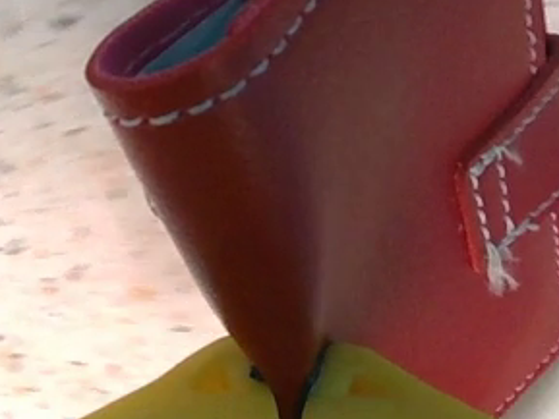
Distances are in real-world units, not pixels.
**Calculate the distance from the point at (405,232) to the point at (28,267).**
8.4 centimetres

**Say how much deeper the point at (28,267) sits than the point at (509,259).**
2.6 centimetres

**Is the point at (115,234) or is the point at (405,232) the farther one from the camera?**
The point at (115,234)

